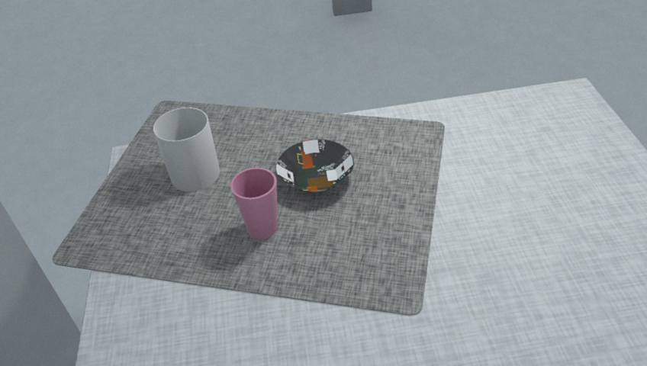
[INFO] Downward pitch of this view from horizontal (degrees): 43°
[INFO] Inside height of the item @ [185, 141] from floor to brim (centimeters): 11 cm
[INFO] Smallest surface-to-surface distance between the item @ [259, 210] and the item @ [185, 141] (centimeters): 11 cm
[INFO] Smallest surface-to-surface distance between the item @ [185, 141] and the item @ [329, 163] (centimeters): 11 cm
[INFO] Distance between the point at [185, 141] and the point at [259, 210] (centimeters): 17 cm
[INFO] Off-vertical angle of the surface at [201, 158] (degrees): 1°
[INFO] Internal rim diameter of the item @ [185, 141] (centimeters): 8 cm
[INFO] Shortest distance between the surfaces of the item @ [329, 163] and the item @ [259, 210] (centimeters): 4 cm
